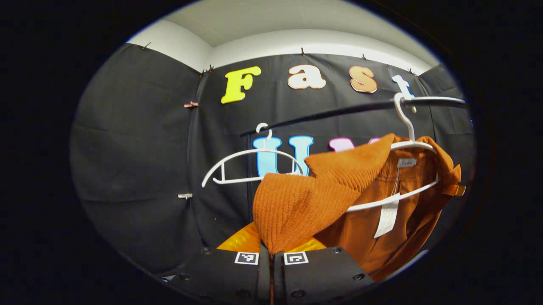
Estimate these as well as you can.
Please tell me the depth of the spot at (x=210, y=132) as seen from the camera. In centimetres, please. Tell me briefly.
About 87.2 centimetres.
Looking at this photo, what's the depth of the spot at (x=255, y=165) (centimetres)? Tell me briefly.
Its depth is about 74.4 centimetres.
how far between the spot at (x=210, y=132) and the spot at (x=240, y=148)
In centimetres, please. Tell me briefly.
The distance is about 28.3 centimetres.
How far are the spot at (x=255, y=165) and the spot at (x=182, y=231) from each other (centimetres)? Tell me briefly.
I get 78.5 centimetres.
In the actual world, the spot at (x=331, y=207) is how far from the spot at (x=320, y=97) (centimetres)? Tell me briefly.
Roughly 78.0 centimetres in a straight line.
